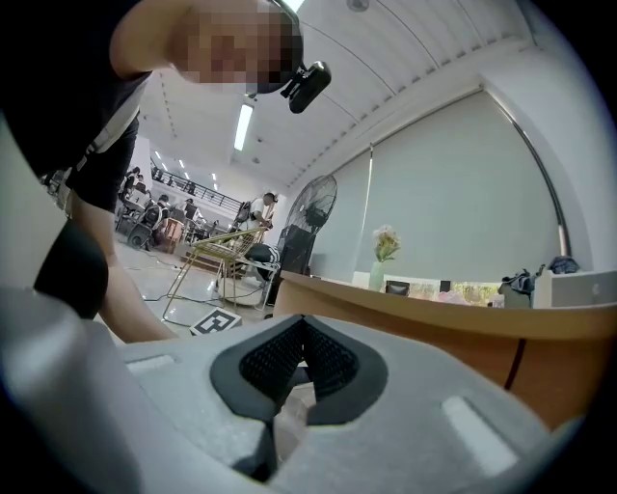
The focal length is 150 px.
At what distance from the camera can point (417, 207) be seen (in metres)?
1.067

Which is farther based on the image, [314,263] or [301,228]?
[314,263]

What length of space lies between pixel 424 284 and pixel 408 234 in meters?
0.422

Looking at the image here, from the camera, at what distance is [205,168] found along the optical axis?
10.660ft

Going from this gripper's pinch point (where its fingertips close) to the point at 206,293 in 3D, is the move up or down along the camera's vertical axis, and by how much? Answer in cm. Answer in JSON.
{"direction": "down", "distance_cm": 39.7}

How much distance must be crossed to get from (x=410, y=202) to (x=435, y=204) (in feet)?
0.766

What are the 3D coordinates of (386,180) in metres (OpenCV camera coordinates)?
(0.851, -0.728, 1.445)

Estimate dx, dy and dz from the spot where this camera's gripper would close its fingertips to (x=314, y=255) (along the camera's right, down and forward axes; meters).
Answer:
(0.085, 0.082, 2.106)

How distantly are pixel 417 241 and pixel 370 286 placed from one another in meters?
0.809

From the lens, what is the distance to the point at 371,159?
5.747ft

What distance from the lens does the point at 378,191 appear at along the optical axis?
1509mm

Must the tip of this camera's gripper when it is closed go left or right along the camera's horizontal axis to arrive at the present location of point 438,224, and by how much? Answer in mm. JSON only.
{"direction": "right", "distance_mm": 974}

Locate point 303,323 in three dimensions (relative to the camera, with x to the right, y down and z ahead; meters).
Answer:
(-0.005, 0.055, 0.097)

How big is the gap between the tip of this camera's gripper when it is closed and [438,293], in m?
1.133

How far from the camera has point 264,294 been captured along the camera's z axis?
158.4cm

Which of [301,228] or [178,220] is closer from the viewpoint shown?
[301,228]

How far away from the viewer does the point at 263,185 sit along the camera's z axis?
12.595 feet

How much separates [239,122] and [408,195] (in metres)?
2.558

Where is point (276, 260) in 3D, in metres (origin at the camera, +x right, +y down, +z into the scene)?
(-0.330, 0.136, 1.425)

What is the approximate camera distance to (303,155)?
108.10 inches

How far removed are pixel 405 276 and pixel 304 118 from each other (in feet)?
8.465

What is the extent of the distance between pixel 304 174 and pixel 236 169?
5.920 ft

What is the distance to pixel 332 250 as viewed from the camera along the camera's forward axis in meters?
1.895

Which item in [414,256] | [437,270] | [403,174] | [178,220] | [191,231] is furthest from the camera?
[191,231]

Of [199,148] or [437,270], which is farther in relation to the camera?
[199,148]

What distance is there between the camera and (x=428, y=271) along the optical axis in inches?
34.38

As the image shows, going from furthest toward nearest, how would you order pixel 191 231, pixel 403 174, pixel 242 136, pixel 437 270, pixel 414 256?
pixel 191 231, pixel 242 136, pixel 403 174, pixel 414 256, pixel 437 270
